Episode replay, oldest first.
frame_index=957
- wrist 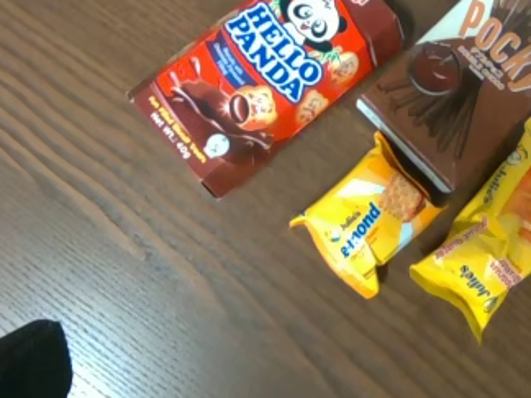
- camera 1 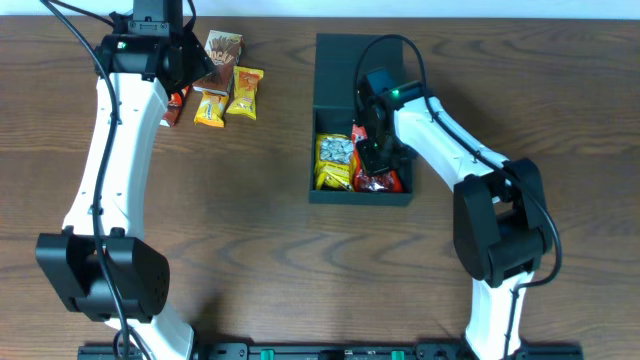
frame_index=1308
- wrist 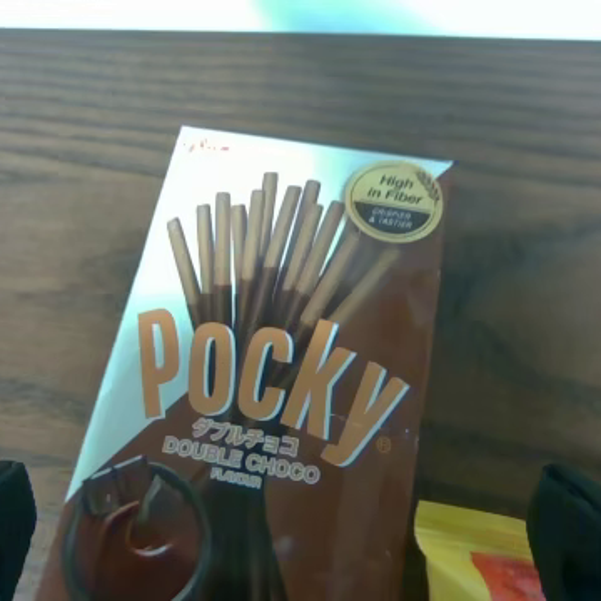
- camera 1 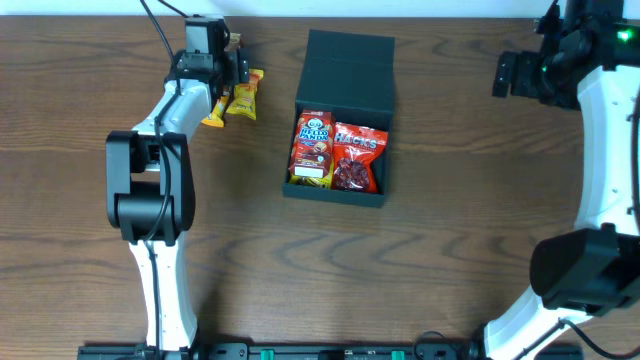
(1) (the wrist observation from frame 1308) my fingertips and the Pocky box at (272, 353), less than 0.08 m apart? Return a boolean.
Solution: true
